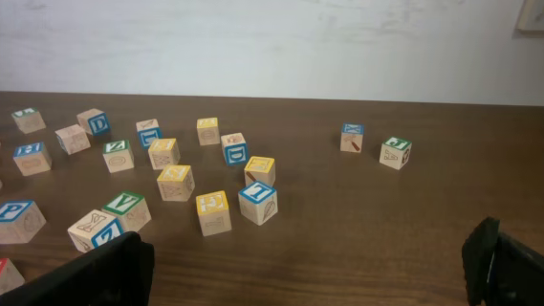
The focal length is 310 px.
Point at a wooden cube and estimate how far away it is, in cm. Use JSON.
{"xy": [17, 219], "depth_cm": 30.4}
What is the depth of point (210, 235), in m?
0.323
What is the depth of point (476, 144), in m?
0.486
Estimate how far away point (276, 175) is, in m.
0.414
